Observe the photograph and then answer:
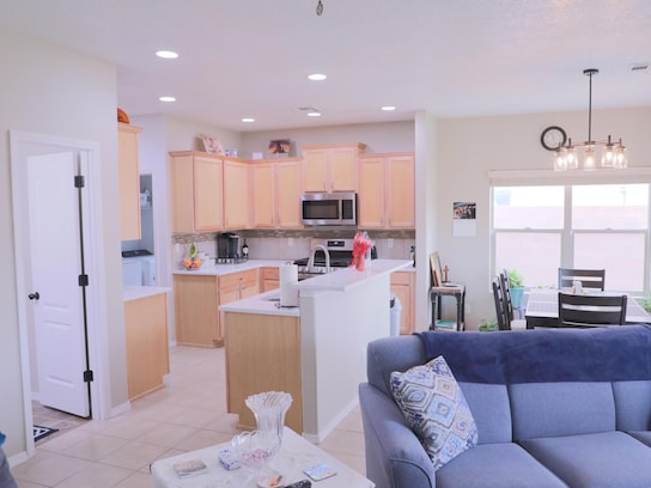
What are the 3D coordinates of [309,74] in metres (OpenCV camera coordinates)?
(-0.13, -1.41, 4.26)

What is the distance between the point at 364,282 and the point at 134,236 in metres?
1.99

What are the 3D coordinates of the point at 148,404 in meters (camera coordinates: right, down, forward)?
(-1.45, 1.32, 4.22)

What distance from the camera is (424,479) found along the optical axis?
2.02 metres

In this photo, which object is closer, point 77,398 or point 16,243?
point 16,243

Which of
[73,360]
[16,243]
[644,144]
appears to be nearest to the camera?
[16,243]

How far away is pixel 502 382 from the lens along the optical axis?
262cm

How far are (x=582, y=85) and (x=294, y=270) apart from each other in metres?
3.19

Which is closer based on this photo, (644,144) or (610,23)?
(610,23)

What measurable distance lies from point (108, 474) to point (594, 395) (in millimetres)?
2822

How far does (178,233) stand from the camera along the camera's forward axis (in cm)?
622

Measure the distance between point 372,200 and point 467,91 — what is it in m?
1.91

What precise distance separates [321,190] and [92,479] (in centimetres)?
428

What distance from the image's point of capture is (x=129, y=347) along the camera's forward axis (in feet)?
13.9

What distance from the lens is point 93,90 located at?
149 inches

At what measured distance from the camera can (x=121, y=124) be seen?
4.16 metres

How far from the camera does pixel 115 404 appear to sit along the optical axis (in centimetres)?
400

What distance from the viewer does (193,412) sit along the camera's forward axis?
405 cm

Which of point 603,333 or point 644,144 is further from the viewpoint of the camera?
point 644,144

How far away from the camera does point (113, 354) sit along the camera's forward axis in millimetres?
3976

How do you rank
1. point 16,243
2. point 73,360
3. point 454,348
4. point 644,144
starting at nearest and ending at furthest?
1. point 454,348
2. point 16,243
3. point 73,360
4. point 644,144

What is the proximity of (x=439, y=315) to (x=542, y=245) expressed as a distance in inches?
59.8

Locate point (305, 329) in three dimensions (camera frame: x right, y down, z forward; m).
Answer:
(-0.13, 0.57, 3.42)
